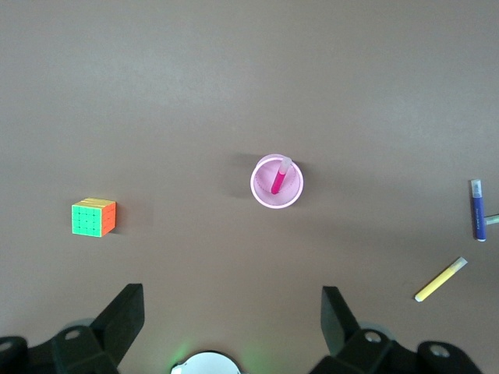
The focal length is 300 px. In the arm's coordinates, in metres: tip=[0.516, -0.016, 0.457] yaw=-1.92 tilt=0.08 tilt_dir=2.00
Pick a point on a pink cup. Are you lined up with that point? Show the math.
Pink cup: pixel (263, 186)
Going straight down, the gripper lands at: (259, 191)
Offset right in the picture ≈ 0.007 m
Offset up in the picture ≈ 0.006 m
Picture right, in the arm's axes = (cos(yaw), sin(yaw)) = (cos(-1.92), sin(-1.92)) = (-0.342, -0.940)
Picture up, in the arm's axes = (-sin(yaw), cos(yaw)) = (0.940, -0.342)
Move = offset right * picture right + offset up * picture up = 0.007 * (-0.342, -0.940) + 0.006 * (0.940, -0.342) = (0.003, -0.009) m
New position = tip + move = (0.516, -0.016) + (0.003, -0.009) = (0.519, -0.025) m
Distance to move = sqrt(0.003^2 + (-0.009)^2) = 0.009 m
Lined up (within 0.02 m)? 0.009 < 0.02, so yes
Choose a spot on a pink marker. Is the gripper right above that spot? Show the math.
Pink marker: pixel (284, 165)
Going straight down, the gripper lands at: (259, 191)
Offset right in the picture ≈ 0.046 m
Offset up in the picture ≈ 0.051 m
Picture right, in the arm's axes = (cos(yaw), sin(yaw)) = (cos(-1.92), sin(-1.92)) = (-0.342, -0.940)
Picture up, in the arm's axes = (-sin(yaw), cos(yaw)) = (0.940, -0.342)
Move = offset right * picture right + offset up * picture up = 0.046 * (-0.342, -0.940) + 0.051 * (0.940, -0.342) = (0.032, -0.061) m
New position = tip + move = (0.516, -0.016) + (0.032, -0.061) = (0.548, -0.077) m
Distance to move = sqrt(0.032^2 + (-0.061)^2) = 0.069 m
Lined up (within 0.02 m)? 0.069 >= 0.02, so no
